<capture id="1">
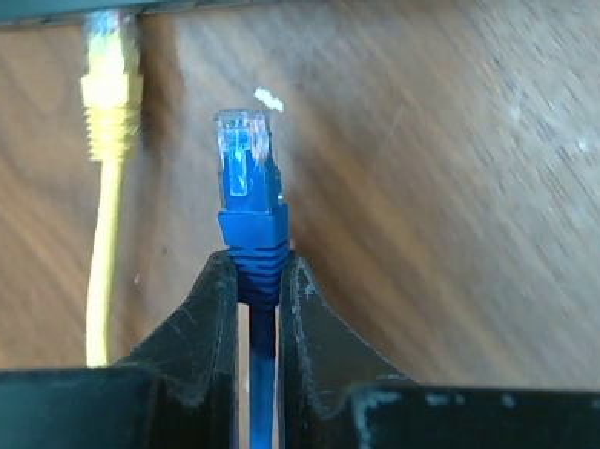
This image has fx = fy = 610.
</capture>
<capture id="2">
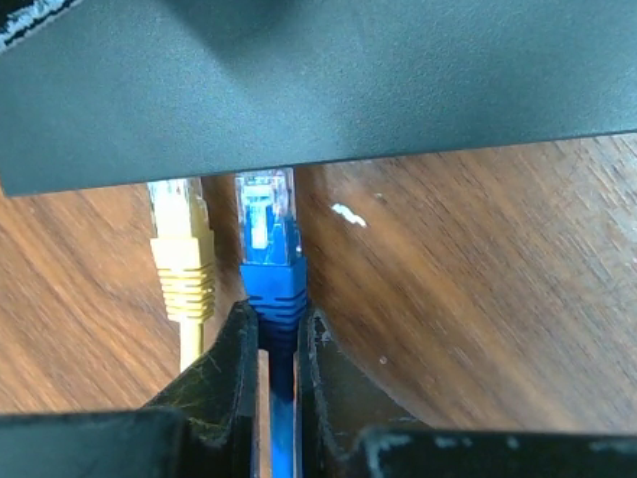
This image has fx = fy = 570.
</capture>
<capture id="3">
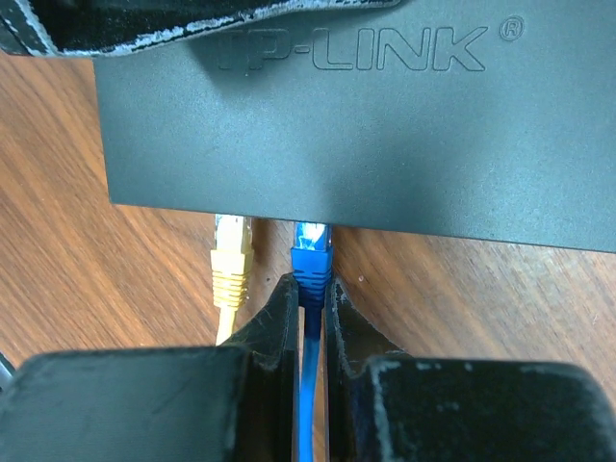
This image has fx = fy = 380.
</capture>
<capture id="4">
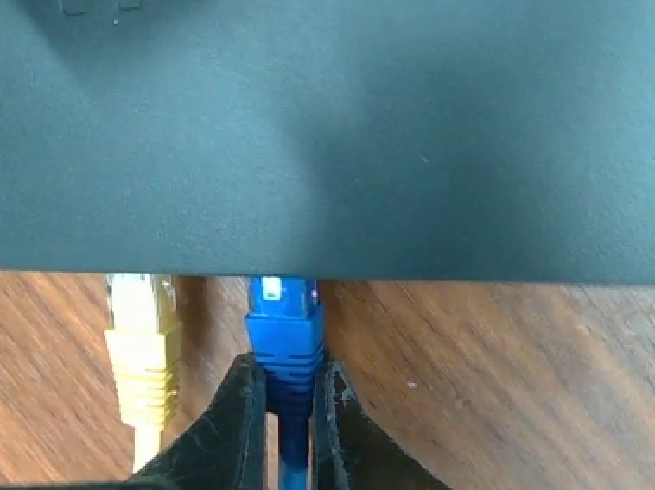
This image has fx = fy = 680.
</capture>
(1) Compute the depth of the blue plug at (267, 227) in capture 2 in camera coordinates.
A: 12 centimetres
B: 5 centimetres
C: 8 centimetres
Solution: A
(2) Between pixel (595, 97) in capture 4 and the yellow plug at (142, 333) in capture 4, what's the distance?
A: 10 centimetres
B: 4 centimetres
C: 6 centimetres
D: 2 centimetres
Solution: A
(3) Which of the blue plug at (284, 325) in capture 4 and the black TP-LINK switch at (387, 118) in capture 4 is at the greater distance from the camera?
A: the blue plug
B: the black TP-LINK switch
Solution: A
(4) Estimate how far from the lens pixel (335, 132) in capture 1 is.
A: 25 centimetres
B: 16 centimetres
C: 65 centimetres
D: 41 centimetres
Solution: B
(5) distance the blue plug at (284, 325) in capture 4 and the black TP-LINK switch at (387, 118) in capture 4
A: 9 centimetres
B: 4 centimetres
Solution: B
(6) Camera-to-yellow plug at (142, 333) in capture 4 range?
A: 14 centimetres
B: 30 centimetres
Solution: A
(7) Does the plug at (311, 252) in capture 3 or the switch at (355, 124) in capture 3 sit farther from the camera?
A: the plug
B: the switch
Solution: A
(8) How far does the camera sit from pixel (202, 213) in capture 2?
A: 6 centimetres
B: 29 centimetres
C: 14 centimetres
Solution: C
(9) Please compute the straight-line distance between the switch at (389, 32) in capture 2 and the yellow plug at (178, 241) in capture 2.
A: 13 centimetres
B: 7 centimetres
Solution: B
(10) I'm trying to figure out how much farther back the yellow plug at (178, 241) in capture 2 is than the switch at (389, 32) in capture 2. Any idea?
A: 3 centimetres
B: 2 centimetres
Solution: A
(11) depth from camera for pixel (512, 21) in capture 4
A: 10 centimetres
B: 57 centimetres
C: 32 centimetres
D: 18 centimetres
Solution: A
